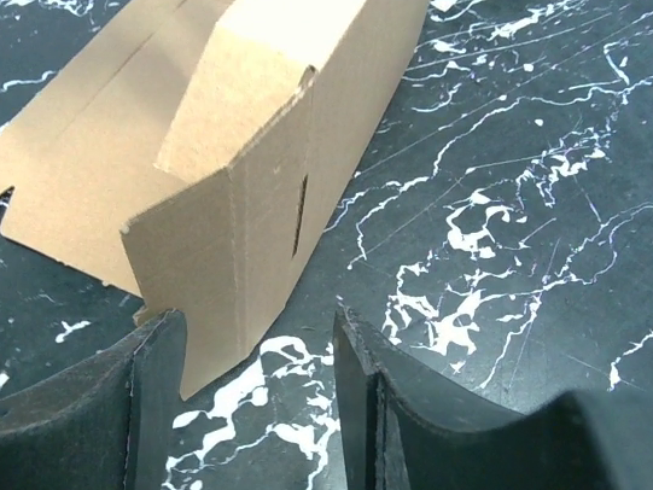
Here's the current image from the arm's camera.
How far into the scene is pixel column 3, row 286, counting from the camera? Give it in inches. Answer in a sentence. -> It's 9.4 in away.
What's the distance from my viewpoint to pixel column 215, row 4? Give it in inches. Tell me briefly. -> Maybe 14.1 in.
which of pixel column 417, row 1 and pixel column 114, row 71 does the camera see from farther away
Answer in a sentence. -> That would be pixel column 114, row 71.
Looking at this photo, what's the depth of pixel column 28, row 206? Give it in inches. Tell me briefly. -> Roughly 10.2 in.
